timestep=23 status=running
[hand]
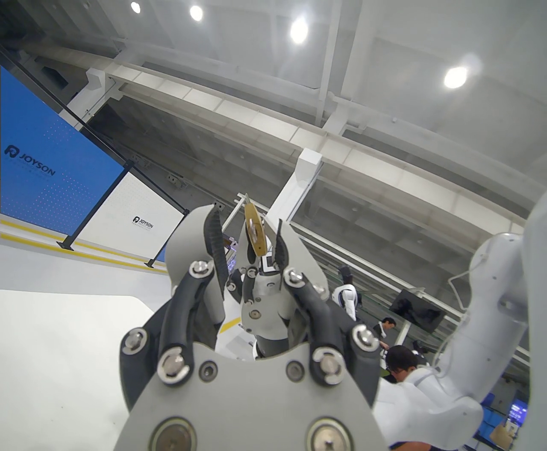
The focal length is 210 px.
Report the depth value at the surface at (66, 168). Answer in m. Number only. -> 1.73
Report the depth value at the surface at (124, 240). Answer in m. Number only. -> 2.72
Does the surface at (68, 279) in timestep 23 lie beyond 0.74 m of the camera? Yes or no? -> yes
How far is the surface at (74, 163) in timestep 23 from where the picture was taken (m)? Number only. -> 1.77
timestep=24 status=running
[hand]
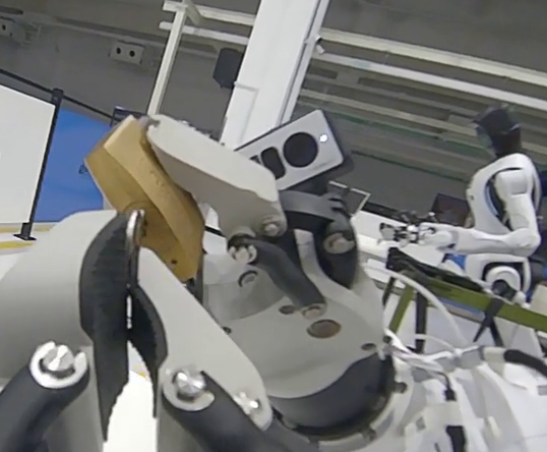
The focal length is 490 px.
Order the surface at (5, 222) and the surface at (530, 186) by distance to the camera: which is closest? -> surface at (530, 186)
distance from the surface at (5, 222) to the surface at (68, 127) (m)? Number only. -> 0.90
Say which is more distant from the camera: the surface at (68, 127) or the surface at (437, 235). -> surface at (68, 127)
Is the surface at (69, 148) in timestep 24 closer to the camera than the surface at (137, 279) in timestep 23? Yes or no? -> no
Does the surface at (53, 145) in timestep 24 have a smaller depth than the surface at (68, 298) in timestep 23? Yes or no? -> no
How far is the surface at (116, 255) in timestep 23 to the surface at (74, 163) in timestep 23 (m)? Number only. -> 1.41
